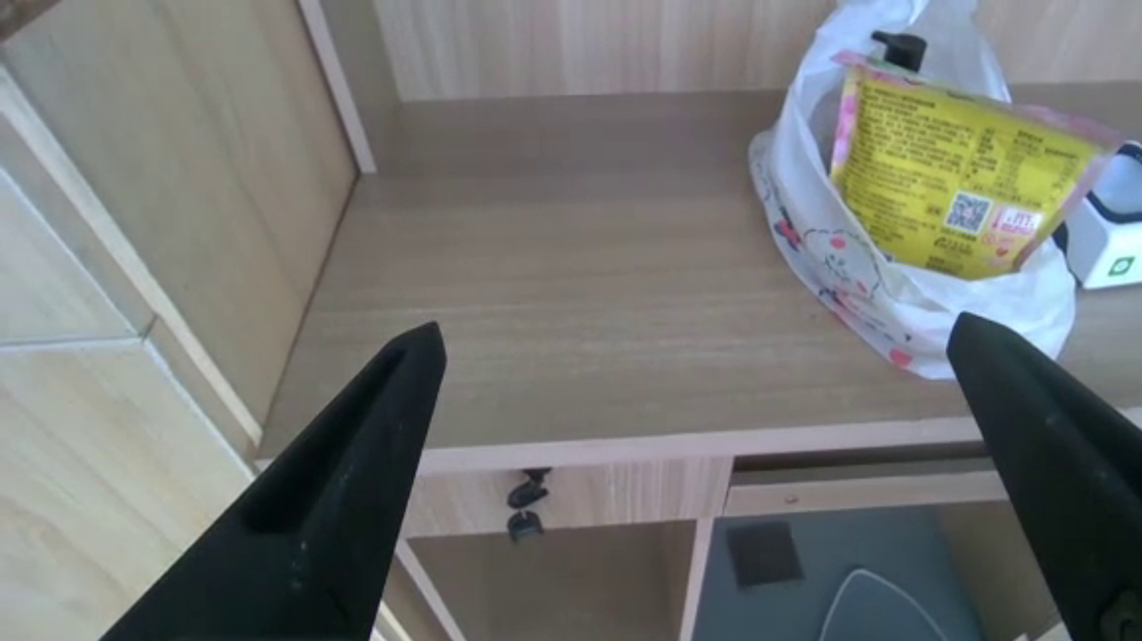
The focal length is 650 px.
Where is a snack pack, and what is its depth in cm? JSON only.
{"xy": [964, 169], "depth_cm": 39.6}
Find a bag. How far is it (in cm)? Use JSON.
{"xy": [899, 303], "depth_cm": 40.2}
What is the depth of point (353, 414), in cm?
10.3
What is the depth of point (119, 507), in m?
0.420
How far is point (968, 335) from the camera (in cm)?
12.5
